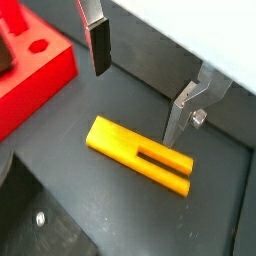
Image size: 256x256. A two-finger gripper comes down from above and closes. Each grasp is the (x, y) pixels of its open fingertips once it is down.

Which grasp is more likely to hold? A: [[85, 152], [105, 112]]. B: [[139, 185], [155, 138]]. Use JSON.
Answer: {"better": "B", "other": "off_balance"}

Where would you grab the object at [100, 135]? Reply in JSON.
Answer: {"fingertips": [[128, 179], [144, 134]]}

